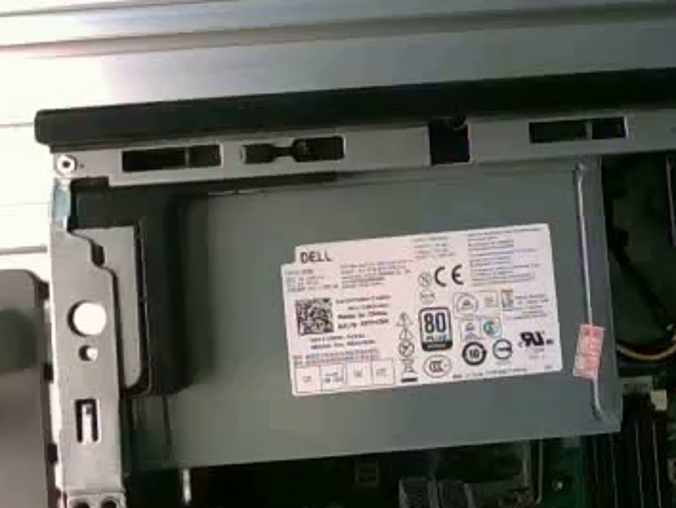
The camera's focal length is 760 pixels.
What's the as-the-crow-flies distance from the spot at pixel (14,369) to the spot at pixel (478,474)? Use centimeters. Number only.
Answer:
22.4
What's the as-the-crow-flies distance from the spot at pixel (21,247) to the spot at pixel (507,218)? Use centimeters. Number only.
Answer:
26.5
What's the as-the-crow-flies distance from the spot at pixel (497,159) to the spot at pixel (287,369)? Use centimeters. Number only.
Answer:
8.3
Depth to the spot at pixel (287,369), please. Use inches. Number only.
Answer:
8.5
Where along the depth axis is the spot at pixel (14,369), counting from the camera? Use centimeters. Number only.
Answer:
37.0
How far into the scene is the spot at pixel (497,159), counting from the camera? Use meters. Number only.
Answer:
0.205
